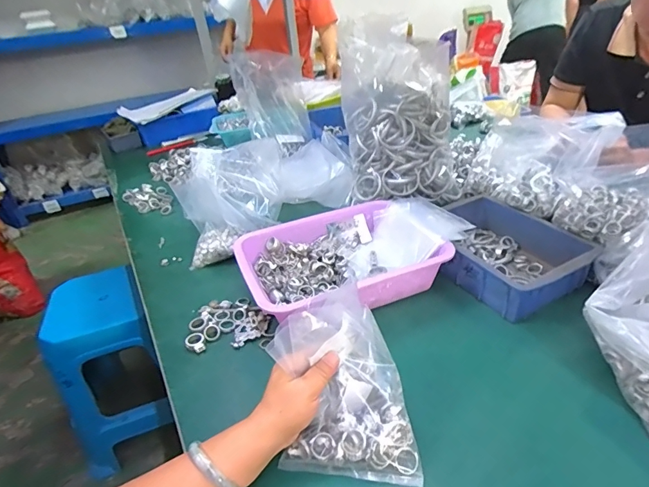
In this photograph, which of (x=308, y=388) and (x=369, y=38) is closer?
(x=308, y=388)

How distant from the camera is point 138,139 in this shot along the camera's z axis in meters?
1.38

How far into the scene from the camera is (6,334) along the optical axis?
164.5 centimetres

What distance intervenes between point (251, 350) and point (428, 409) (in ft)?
0.81

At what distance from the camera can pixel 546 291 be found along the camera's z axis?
21.36 inches

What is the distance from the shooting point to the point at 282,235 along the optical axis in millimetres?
678

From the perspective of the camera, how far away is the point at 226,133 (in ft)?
4.09

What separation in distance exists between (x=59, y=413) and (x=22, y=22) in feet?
6.07

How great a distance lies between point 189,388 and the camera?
50.8 cm

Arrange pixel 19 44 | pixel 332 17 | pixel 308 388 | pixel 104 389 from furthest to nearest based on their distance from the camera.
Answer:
pixel 19 44 → pixel 332 17 → pixel 104 389 → pixel 308 388

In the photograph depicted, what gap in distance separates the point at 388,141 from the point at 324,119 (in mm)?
599

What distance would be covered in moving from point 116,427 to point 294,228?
844 millimetres

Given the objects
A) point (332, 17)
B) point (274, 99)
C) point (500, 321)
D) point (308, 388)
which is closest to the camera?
point (308, 388)

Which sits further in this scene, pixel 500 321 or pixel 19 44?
pixel 19 44

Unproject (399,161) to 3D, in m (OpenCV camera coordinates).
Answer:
(0.143, -0.153, 0.759)

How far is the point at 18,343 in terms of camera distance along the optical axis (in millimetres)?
1639

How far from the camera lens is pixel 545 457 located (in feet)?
1.26

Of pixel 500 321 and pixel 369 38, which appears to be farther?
pixel 369 38

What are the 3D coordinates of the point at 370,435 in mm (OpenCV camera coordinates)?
(48, 196, 400)

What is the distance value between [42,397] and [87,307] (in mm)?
664

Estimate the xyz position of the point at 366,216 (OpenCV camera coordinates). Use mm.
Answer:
(79, -49, 735)

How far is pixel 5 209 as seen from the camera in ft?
7.47

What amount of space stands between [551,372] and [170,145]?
123.1 centimetres
